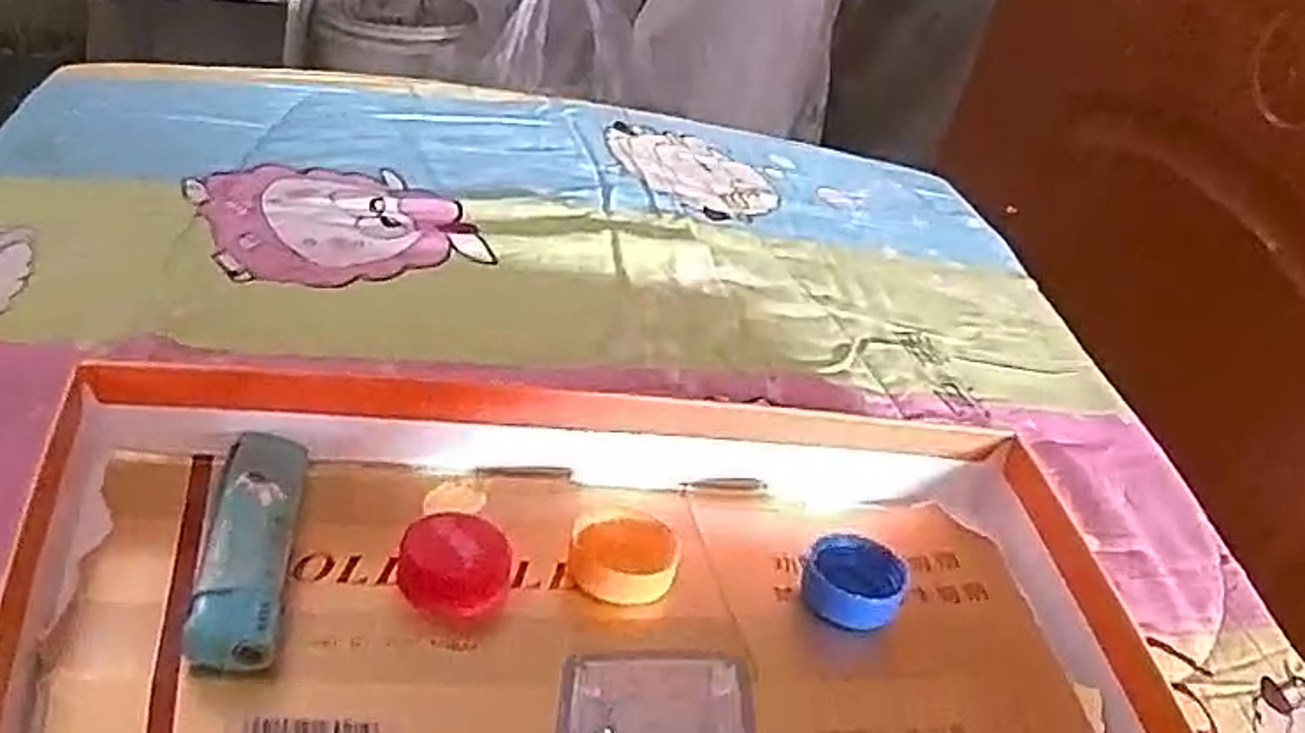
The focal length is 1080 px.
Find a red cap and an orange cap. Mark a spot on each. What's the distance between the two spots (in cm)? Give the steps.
Red cap: pixel (454, 565), depth ≈ 27.4 cm
Orange cap: pixel (625, 556), depth ≈ 29.3 cm
Difference in the image plane ≈ 4.3 cm
Depth difference = 29.3 - 27.4 = 1.9 cm
Straight-line distance = sqrt(difference in the image plane^2 + depth difference^2) = sqrt(4.3^2 + 1.9^2) = 4.7 cm
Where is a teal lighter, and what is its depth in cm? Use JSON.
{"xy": [243, 570], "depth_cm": 25.0}
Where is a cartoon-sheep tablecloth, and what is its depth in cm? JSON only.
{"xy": [393, 227], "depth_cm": 43.0}
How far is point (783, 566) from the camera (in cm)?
32.3
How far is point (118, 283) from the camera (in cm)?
35.4
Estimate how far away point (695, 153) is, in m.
0.567
